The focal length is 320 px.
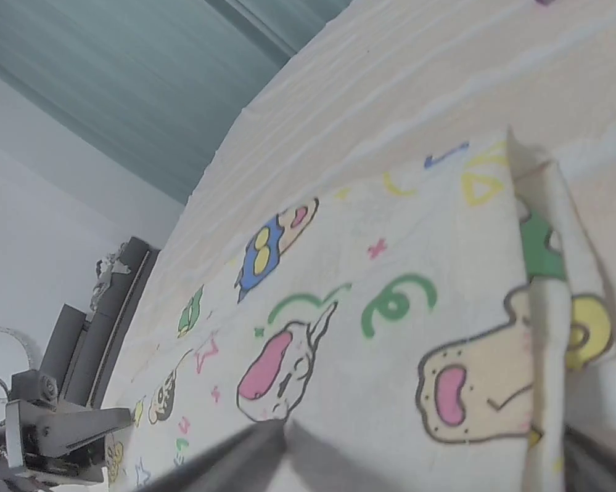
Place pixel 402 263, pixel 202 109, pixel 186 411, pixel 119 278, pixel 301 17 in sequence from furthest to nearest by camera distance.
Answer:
pixel 119 278 → pixel 202 109 → pixel 301 17 → pixel 186 411 → pixel 402 263

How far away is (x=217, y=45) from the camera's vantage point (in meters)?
1.429

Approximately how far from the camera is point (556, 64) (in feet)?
0.332

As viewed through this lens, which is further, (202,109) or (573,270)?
(202,109)

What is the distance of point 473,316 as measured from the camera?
2.43 inches

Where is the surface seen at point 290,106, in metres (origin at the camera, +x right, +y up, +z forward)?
(-0.034, 0.221, 0.499)

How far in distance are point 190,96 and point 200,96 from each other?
0.219 feet

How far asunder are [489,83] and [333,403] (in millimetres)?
158

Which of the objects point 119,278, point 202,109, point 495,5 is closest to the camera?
point 495,5

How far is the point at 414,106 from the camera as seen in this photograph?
0.590ft

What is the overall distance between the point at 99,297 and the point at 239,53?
1.718m

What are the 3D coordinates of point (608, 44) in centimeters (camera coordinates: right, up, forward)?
(11.9, 9.0, 8.2)

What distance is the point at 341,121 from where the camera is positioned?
265 mm

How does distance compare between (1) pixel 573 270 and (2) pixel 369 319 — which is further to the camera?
(2) pixel 369 319

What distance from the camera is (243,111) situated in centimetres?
131.7

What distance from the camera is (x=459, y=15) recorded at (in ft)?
0.683

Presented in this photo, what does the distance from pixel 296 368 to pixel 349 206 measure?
0.059 m

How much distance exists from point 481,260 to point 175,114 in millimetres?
2108

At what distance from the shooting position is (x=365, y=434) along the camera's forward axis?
6.9cm

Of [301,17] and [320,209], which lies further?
[301,17]

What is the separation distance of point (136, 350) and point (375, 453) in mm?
646

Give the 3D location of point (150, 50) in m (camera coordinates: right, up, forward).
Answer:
(-0.869, 1.008, 1.511)

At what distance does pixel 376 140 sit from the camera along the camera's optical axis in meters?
0.193
